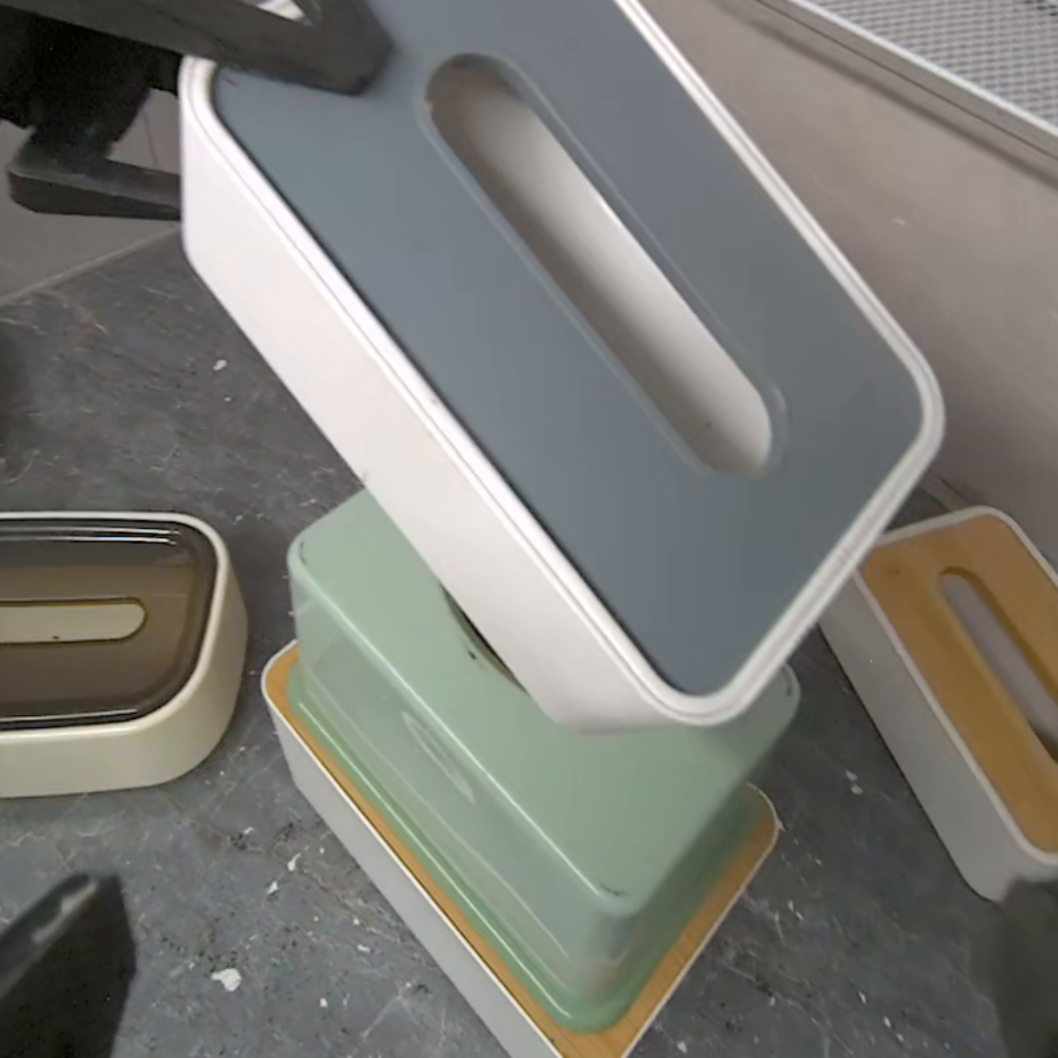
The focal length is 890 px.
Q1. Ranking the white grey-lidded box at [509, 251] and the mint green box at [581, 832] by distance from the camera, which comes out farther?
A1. mint green box

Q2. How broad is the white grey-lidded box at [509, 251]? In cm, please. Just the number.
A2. 14.9

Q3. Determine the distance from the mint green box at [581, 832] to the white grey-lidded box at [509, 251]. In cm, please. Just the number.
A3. 17.4

